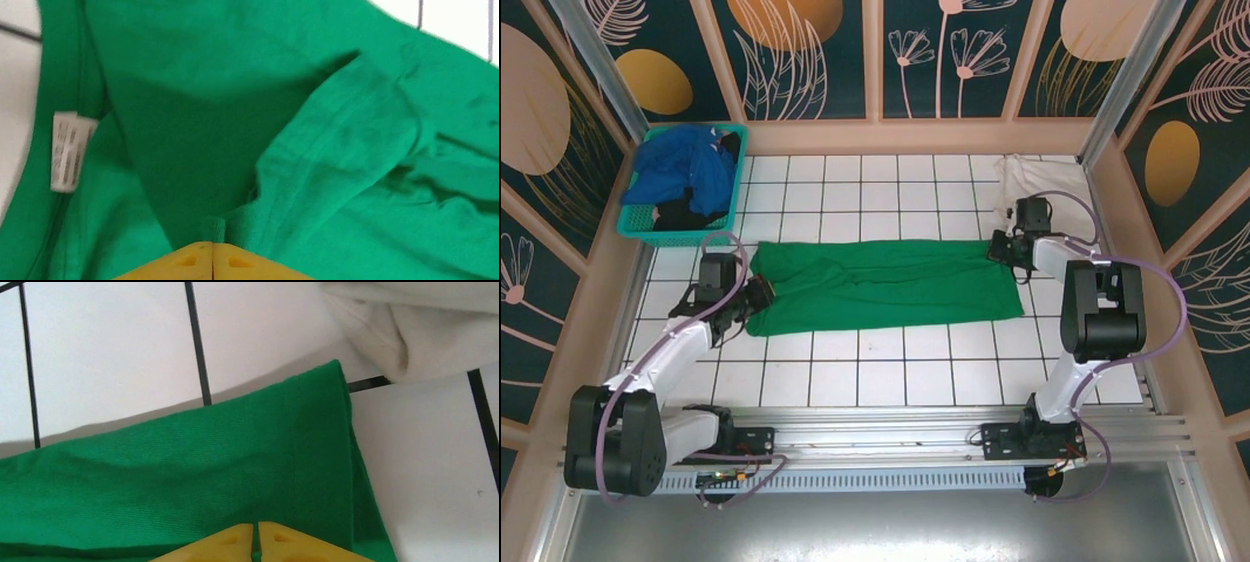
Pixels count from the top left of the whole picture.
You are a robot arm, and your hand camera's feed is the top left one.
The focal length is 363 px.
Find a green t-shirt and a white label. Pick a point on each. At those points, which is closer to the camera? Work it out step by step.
Green t-shirt: pixel (215, 82), depth: about 18.1 cm
White label: pixel (71, 151), depth: about 15.1 cm
Compare the depths: 15.1 < 18.1
Answer: white label
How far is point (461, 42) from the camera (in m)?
0.30
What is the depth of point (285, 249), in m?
0.18
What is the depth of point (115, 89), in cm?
16.1
